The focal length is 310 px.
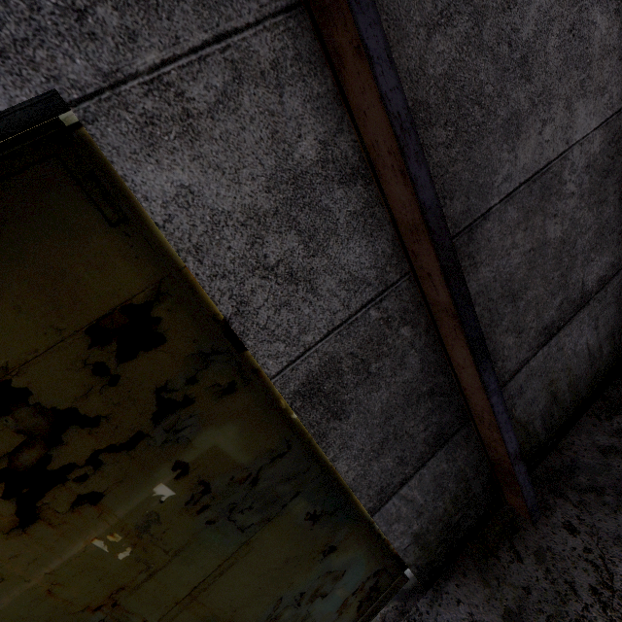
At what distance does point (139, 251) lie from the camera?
56.2 inches

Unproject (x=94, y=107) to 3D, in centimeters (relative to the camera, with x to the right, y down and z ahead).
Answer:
(-76, -72, 110)

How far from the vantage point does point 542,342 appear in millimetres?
2549

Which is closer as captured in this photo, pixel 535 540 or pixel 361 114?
pixel 361 114

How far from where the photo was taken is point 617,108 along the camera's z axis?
2332mm

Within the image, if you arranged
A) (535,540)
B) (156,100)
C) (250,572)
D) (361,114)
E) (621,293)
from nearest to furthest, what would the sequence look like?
(156,100) < (361,114) < (250,572) < (535,540) < (621,293)

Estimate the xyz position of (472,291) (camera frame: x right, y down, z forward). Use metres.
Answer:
(1.08, -0.13, 2.08)

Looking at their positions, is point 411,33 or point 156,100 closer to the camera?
point 156,100

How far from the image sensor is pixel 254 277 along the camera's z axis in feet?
4.77

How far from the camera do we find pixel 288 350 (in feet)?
5.26

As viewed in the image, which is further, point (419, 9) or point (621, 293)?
point (621, 293)

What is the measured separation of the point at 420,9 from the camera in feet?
5.00

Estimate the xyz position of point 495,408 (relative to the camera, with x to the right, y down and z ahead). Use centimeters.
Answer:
(120, 64, 203)

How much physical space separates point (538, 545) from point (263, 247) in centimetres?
316

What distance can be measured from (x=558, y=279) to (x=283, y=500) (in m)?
2.64

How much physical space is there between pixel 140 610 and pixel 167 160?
2.42m

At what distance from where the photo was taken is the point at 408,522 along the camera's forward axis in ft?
7.54

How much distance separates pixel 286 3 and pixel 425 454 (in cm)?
264

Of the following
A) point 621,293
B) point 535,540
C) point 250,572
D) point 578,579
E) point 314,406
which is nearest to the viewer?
point 314,406

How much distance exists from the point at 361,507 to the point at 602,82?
11.6ft

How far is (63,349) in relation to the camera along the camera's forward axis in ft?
4.54

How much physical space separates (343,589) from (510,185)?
128 inches

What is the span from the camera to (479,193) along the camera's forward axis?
1.93 m
